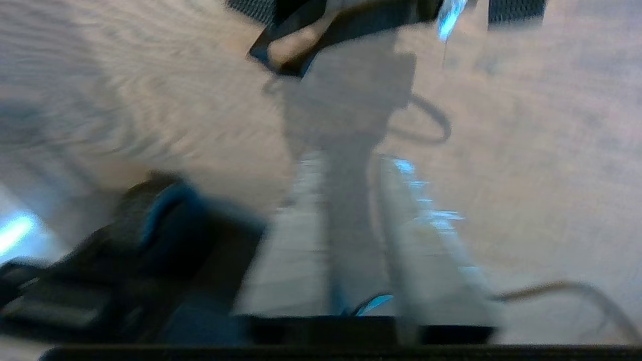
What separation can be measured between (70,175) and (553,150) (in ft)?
2.30

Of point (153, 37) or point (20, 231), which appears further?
point (20, 231)

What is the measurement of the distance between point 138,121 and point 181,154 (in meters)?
0.07

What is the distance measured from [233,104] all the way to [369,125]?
0.525 feet

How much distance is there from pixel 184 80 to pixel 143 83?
0.06 m

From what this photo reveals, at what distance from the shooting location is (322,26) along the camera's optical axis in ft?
0.99

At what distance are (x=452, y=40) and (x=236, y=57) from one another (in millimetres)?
213

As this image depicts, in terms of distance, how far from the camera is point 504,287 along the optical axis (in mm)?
519

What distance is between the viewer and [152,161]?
1.568 ft

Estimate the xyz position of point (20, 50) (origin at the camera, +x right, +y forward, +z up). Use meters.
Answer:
(-0.360, 0.385, 0.162)

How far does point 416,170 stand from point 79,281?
401mm

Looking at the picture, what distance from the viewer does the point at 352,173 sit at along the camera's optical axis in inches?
16.49

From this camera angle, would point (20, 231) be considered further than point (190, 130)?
Yes

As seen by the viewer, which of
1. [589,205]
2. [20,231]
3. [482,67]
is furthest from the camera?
[20,231]

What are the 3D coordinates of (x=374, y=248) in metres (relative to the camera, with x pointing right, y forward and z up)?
(0.082, 0.516, -0.102)

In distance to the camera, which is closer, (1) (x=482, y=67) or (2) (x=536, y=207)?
(1) (x=482, y=67)

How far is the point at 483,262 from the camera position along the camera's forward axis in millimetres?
488

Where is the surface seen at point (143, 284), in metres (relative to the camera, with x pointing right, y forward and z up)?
(-0.190, 0.344, -0.105)

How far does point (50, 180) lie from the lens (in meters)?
0.56

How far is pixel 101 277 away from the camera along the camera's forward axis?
35.2 centimetres

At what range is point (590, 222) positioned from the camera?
396 millimetres

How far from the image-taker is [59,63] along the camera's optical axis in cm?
38.7

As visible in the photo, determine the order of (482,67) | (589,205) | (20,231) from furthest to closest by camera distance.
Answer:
(20,231)
(589,205)
(482,67)
